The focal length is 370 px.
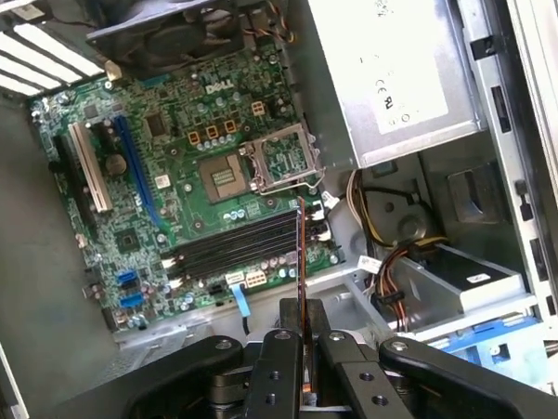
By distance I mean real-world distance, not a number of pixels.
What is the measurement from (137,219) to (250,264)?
4.69 inches

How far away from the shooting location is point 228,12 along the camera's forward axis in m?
0.23

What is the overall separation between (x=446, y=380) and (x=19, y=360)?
0.28m

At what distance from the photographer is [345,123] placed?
217mm

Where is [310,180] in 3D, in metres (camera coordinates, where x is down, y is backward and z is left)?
(-0.028, -0.360, -0.031)

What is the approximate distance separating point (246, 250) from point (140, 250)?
106 millimetres

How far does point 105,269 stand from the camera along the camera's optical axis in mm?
363

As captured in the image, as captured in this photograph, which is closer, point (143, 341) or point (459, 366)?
point (459, 366)

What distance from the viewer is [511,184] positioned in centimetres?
21.4

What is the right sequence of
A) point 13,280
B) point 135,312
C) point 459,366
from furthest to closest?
point 135,312 → point 13,280 → point 459,366

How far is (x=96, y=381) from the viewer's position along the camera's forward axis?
1.048 ft

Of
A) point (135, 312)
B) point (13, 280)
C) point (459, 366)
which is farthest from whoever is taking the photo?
point (135, 312)

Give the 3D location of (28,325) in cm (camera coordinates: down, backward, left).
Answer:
(8.7, -26.9, 18.7)

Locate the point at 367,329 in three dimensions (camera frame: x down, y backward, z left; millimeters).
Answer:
(107, -326, -78)

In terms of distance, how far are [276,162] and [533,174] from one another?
0.21 m

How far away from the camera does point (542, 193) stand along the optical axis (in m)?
0.21

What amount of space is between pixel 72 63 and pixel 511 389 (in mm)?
361

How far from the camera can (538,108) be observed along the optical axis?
0.667 ft

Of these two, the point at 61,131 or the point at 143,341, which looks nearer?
the point at 61,131

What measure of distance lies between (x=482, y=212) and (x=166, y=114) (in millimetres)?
281

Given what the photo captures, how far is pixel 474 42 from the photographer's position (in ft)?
0.68

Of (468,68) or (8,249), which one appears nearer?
(468,68)

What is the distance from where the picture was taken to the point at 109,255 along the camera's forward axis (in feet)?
1.19
